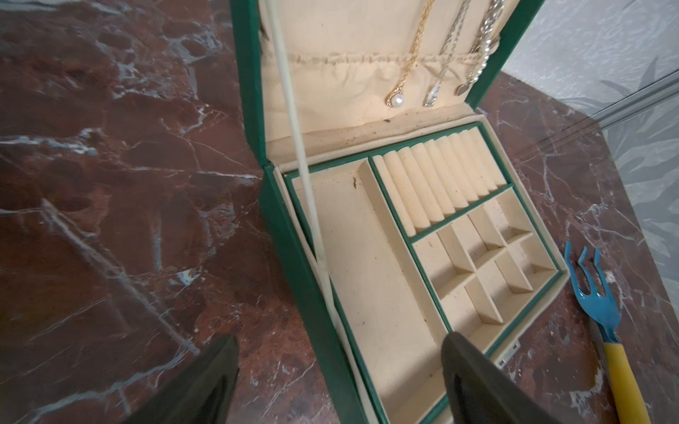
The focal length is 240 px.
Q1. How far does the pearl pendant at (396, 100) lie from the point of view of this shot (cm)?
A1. I'd estimate 18.7 centimeters.

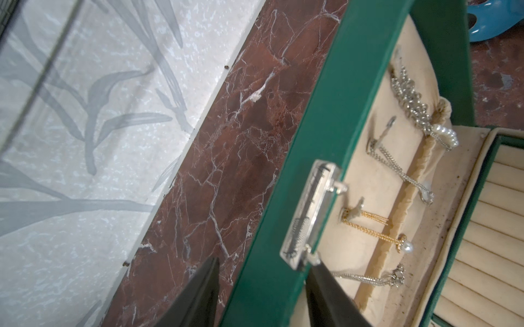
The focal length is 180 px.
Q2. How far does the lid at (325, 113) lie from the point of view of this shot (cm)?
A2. I'd estimate 7.0 centimeters.

